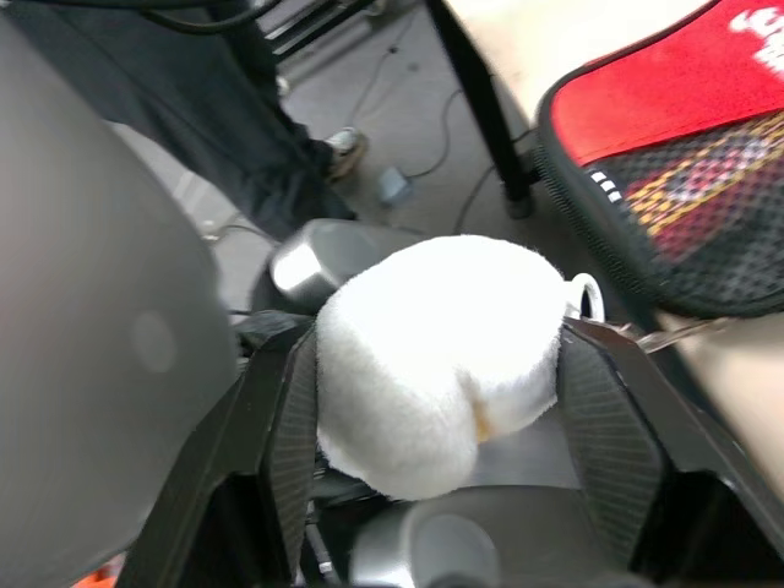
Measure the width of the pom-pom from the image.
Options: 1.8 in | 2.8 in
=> 1.8 in
